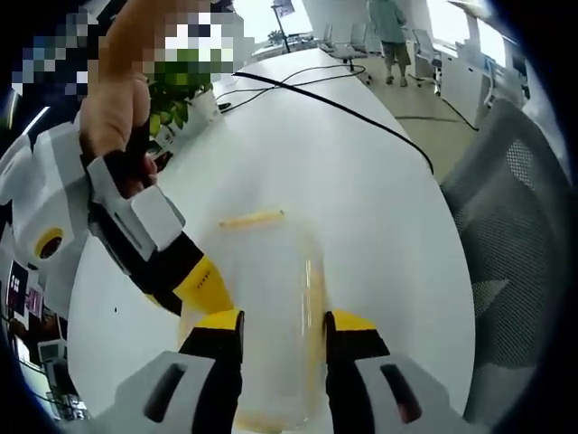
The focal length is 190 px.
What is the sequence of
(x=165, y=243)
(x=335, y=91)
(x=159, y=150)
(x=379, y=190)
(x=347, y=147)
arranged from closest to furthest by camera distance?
(x=165, y=243) → (x=379, y=190) → (x=347, y=147) → (x=335, y=91) → (x=159, y=150)

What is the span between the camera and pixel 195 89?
0.43 meters

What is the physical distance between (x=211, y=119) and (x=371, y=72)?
353.5 cm

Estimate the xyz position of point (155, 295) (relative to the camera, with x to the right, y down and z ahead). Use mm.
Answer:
(-108, 59, 125)

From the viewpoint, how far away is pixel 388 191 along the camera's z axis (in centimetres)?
22.4

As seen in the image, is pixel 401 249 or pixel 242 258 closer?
pixel 401 249

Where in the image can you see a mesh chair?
(515,244)

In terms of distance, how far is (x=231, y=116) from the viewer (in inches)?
20.01

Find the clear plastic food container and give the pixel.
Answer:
[265,317]

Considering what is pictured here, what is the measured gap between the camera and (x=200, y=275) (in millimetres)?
97

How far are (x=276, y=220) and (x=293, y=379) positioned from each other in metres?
0.19

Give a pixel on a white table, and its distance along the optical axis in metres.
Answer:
[361,190], 0.237 metres

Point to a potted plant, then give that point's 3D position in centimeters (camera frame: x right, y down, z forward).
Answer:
(181, 91), at (-30.1, -38.2, 39.1)

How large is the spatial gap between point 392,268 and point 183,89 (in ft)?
2.09

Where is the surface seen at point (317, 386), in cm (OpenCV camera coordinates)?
(3.1, 15.8, 13.4)

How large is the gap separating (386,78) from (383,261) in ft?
11.49

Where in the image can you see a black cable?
(343, 108)

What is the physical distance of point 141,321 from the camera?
8.84 inches

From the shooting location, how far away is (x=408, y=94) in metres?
1.82

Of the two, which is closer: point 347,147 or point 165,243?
point 165,243

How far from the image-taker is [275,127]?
38.2cm

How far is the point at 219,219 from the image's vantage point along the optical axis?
0.28 metres
